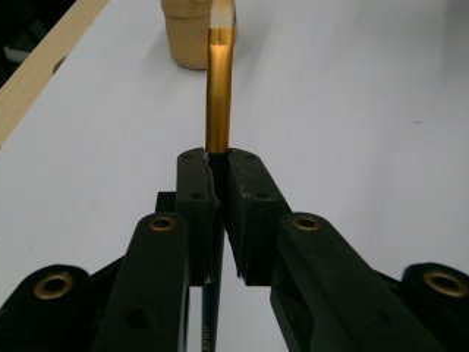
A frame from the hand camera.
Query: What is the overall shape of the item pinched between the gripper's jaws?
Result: It is long, thin and straight, like a slim rod.
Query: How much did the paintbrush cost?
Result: The photo can't tell that.
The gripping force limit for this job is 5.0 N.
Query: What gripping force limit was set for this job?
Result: 5.0 N
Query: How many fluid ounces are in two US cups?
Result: There are 16 US fluid ounces in two US cups.
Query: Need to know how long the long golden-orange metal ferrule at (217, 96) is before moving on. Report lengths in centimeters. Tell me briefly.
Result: Around 3.3 centimeters, longest side.
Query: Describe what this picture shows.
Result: A black two-jaw gripper holds a paintbrush with a golden ferrule over a white surface, with a tan pot-like object behind it and a wooden edge at the upper left.
